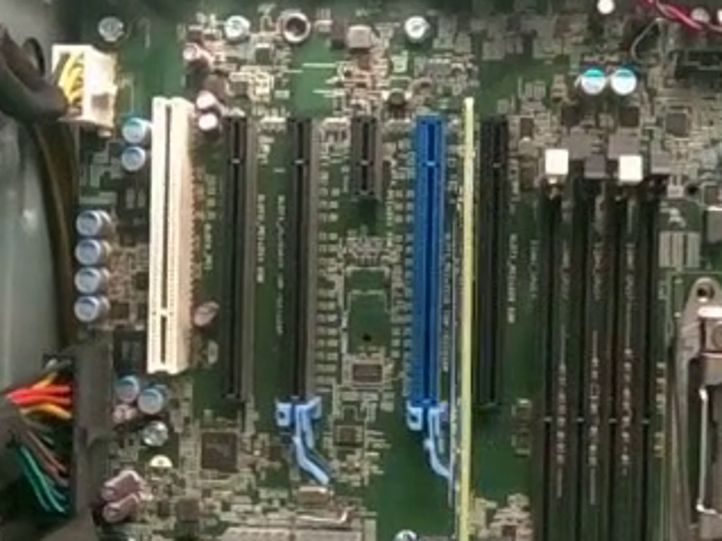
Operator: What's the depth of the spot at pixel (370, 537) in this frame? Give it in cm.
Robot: ~29 cm.
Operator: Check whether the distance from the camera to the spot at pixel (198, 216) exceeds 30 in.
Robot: No.
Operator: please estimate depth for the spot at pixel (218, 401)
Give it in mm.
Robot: ~295 mm.
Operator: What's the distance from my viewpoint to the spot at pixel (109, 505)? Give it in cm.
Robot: ~29 cm.
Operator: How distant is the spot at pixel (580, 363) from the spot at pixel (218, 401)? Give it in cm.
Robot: ~12 cm.
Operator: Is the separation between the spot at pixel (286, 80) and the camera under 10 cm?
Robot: No.
